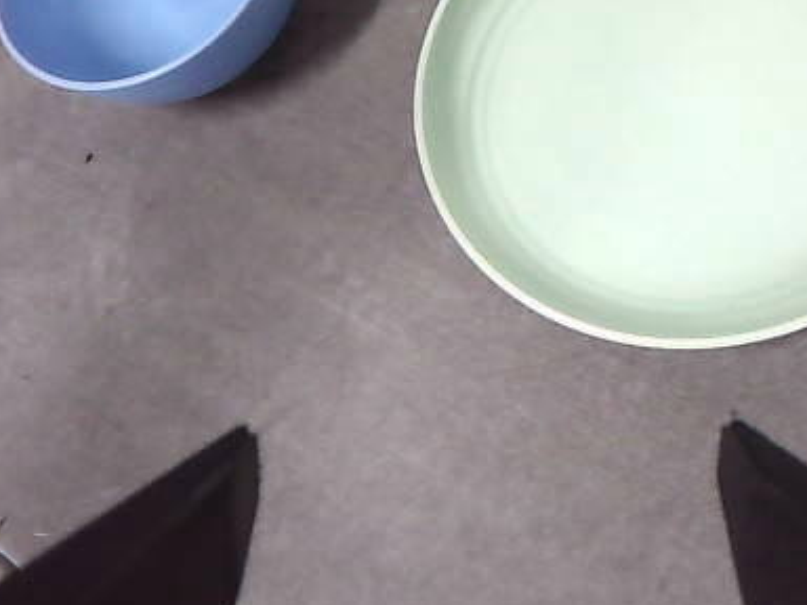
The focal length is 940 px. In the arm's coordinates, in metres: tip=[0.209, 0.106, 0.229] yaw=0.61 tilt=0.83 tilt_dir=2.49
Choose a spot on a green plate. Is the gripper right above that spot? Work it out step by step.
Green plate: at (711, 68)
Spot straight below the gripper: (689, 567)
Gap right in the picture ≈ 0.023 m
Gap up in the picture ≈ 0.174 m
Picture right, in the arm's axes = (cos(yaw), sin(yaw)) = (cos(0.61), sin(0.61)) = (0.820, 0.573)
Picture up, in the arm's axes = (-sin(yaw), cos(yaw)) = (-0.573, 0.820)
Move = gap right × picture right + gap up × picture up = 0.023 × (0.820, 0.573) + 0.174 × (-0.573, 0.820) = (-0.081, 0.156) m
Target = tip + move = (0.209, 0.106) + (-0.081, 0.156) = (0.128, 0.262) m
Length of the move = √((-0.081)² + 0.156²) = 0.176 m
Lined up (within 0.02 m)? 0.176 ≥ 0.02, so no
